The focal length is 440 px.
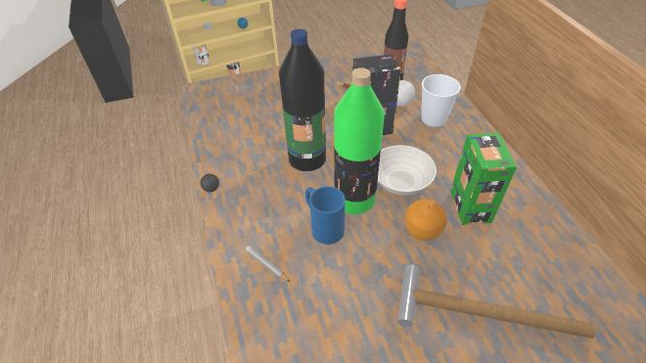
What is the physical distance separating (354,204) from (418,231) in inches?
5.59

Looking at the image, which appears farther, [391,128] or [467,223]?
[391,128]

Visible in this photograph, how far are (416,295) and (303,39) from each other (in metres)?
0.497

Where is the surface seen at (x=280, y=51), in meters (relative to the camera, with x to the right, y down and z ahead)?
(-0.269, -0.834, 2.854)

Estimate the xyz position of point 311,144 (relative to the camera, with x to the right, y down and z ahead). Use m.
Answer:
(-0.023, -0.079, 0.941)

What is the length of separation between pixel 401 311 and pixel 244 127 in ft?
2.008

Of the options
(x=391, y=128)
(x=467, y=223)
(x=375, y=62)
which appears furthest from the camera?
(x=391, y=128)

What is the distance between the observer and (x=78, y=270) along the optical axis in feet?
5.807

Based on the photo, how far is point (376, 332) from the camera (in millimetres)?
734

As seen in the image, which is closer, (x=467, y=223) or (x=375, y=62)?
(x=467, y=223)

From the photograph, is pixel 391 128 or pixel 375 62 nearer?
pixel 375 62

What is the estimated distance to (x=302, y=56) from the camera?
812 millimetres

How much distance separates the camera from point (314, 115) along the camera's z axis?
890 millimetres

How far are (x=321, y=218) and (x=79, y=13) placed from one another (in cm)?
210.7

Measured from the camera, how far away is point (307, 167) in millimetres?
990

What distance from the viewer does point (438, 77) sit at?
1076 millimetres

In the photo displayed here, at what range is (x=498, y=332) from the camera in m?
0.727

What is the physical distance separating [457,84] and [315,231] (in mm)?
514

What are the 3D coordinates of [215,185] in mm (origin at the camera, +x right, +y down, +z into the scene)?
(-227, 9, 942)

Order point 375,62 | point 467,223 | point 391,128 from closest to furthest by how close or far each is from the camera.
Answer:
point 467,223, point 375,62, point 391,128

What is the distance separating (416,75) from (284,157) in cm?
48.3

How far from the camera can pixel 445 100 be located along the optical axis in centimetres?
102.1

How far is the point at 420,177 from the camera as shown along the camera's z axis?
0.966m
